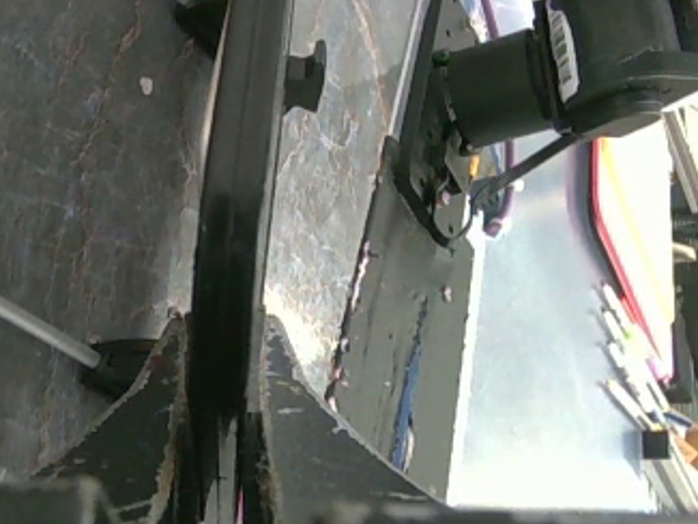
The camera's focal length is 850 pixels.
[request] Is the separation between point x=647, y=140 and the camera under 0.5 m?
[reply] no
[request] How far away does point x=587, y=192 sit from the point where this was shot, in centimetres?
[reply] 88.1 cm
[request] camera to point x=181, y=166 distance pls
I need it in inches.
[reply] 12.1 in
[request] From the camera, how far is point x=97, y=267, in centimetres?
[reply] 25.9 cm
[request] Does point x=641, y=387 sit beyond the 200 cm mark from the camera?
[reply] no
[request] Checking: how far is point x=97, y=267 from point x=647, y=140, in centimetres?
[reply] 94.9 cm
